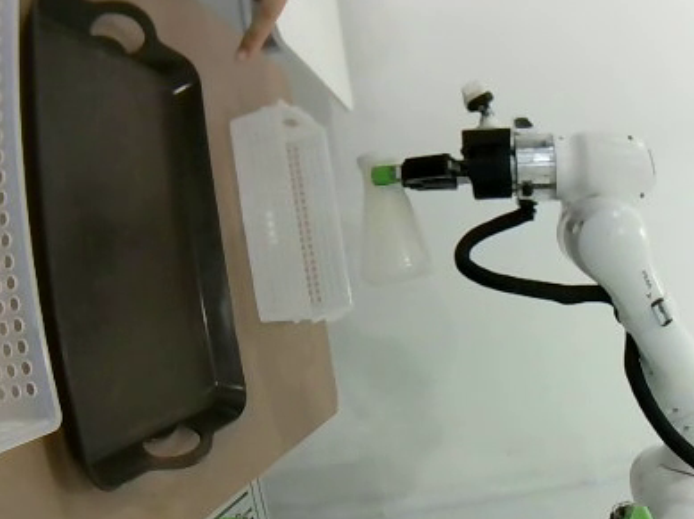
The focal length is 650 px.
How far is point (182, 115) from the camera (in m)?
0.638
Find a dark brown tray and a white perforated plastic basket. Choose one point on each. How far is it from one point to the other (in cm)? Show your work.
Dark brown tray: at (122, 191), depth: about 52.2 cm
White perforated plastic basket: at (284, 170), depth: about 76.2 cm
Difference in the image plane: about 12.3 cm
Depth difference = 76.2 - 52.2 = 24.0 cm
Straight-line distance = sqrt(difference in the image plane^2 + depth difference^2) = sqrt(12.3^2 + 24.0^2) = 27.0 cm
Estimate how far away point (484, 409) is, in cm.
185.9
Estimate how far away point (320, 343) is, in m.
1.038
